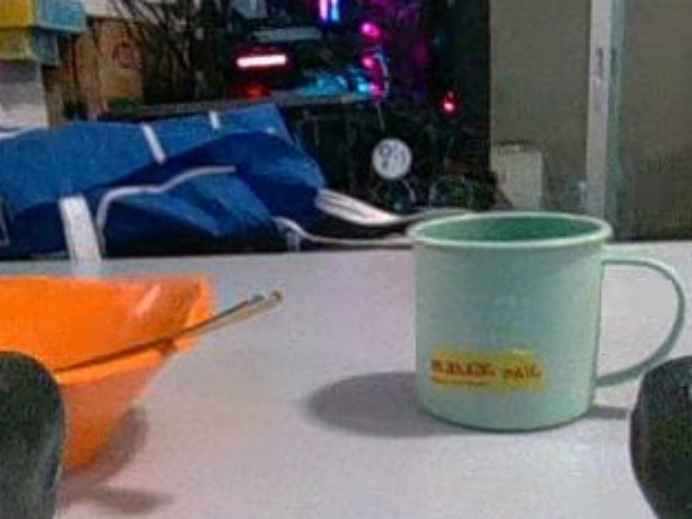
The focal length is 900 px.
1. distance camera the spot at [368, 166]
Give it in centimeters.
110.5 cm.
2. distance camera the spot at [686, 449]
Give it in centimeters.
9.0 cm.
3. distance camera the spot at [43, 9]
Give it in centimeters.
101.4 cm.
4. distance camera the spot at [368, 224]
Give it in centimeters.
88.2 cm.
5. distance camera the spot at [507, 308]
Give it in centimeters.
35.3 cm.
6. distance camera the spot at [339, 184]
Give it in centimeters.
111.6 cm.
